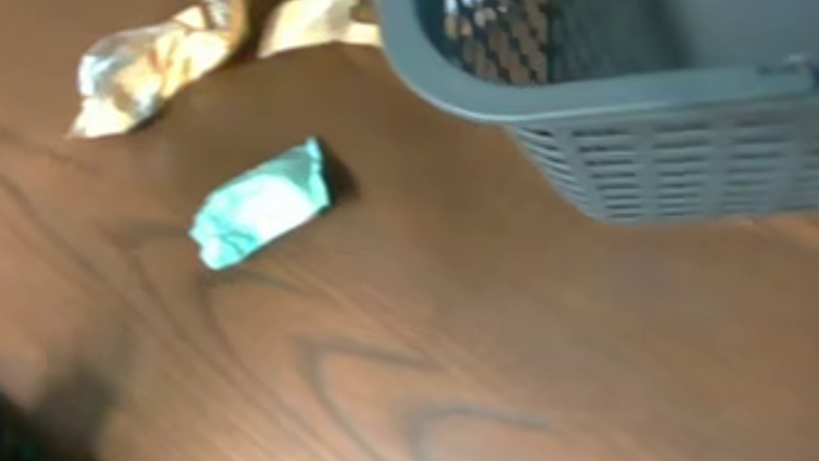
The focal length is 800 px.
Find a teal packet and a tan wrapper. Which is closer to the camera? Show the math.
Teal packet: at (270, 199), depth ≈ 61.1 cm
Tan wrapper: at (145, 62), depth ≈ 70.0 cm
Compare the depths: 61.1 < 70.0
Closer: teal packet
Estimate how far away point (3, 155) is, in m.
0.758
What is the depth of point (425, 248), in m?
0.600
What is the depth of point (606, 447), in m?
0.508
